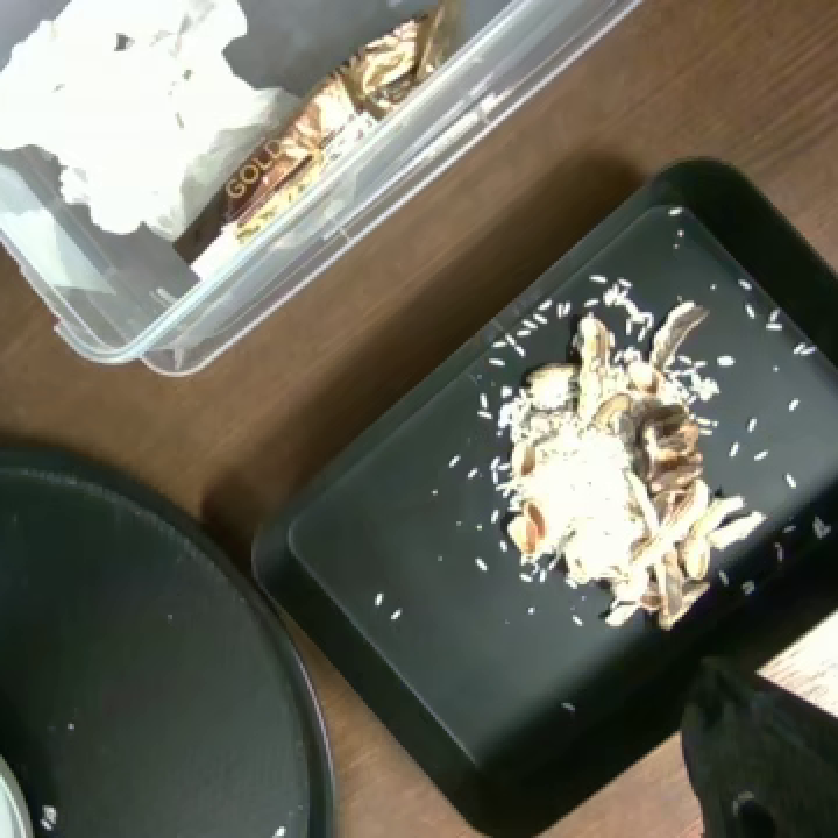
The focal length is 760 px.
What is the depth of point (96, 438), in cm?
39.9
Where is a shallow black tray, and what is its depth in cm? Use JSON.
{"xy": [524, 697], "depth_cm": 36.8}
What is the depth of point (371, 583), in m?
0.38
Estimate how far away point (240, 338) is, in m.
0.39
